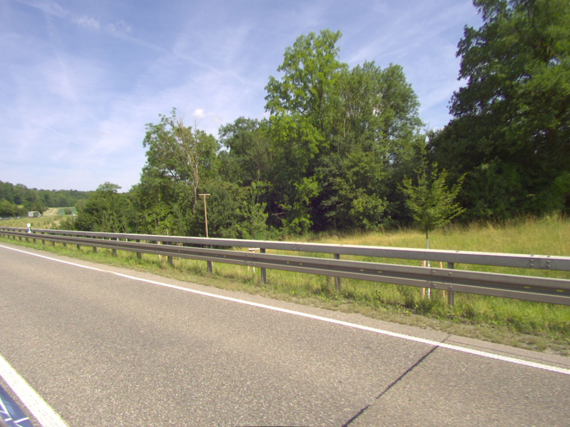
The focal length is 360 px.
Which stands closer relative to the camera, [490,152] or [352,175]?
[490,152]

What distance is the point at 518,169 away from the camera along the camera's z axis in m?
27.8

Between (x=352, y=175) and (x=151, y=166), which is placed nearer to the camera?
(x=352, y=175)

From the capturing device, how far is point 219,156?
6563 centimetres

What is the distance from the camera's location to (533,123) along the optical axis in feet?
79.5

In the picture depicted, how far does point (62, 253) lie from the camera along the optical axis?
1564cm

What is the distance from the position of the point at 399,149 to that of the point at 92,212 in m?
63.7

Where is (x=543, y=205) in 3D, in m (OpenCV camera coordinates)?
(17.88, -0.52, 25.21)

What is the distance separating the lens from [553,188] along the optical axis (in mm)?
24836

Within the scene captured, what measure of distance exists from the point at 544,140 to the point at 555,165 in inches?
183

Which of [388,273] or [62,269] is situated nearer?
[62,269]

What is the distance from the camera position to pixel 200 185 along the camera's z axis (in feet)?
142

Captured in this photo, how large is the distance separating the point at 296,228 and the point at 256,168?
10.3 m

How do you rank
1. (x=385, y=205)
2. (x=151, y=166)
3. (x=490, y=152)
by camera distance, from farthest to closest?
(x=151, y=166) → (x=385, y=205) → (x=490, y=152)

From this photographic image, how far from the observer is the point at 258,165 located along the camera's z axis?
44.0 meters

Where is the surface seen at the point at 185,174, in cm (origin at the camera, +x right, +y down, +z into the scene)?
(-1288, -495, 4560)

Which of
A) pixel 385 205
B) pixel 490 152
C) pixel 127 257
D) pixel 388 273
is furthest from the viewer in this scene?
pixel 385 205

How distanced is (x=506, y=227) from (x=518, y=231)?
3.14ft

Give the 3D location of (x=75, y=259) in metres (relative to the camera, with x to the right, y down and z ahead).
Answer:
(-8.18, 1.74, 13.65)

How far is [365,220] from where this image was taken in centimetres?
3172

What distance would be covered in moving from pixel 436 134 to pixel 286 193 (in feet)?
63.7

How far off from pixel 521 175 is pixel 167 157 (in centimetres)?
3794

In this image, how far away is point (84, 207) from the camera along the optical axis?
76857mm
